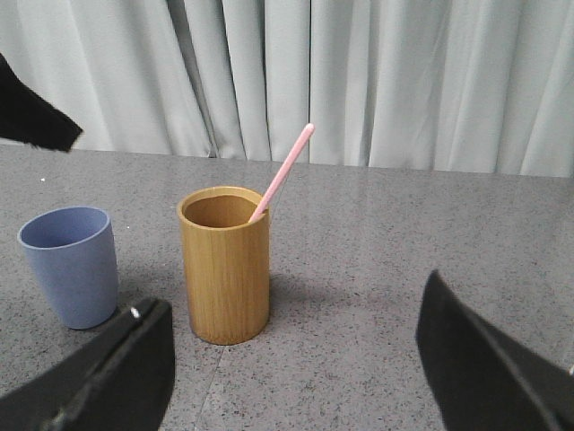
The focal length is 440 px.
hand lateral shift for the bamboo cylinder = 5.3 centimeters to the left
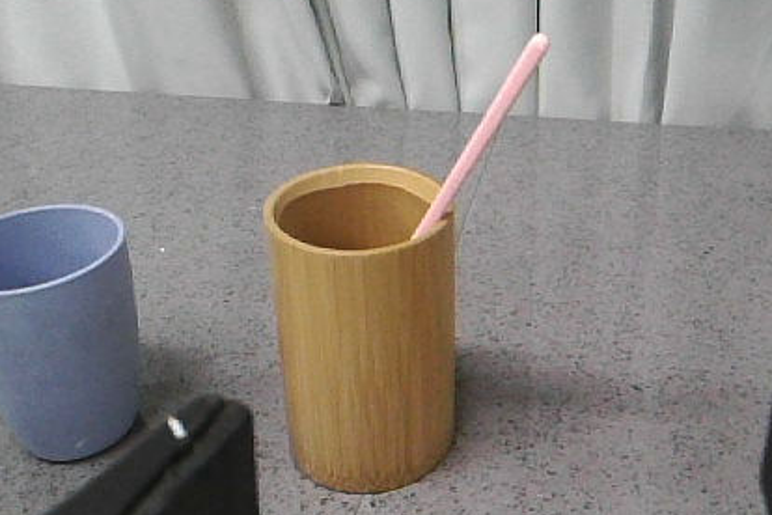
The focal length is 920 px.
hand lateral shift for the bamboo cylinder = 5.4 centimeters to the left
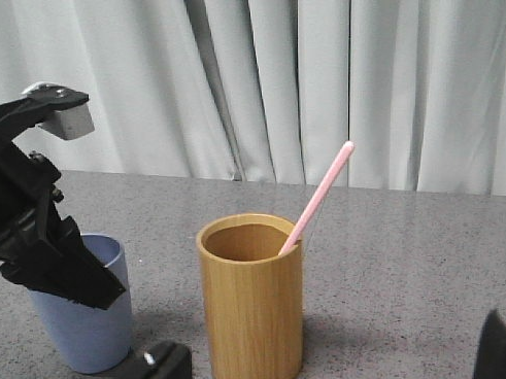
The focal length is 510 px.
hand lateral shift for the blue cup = 19.1 centimeters to the left
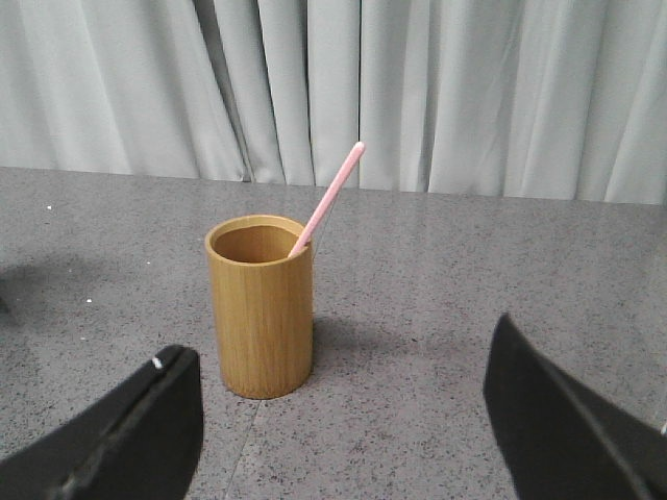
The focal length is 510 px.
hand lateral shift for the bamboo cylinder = 5.4 centimeters to the left
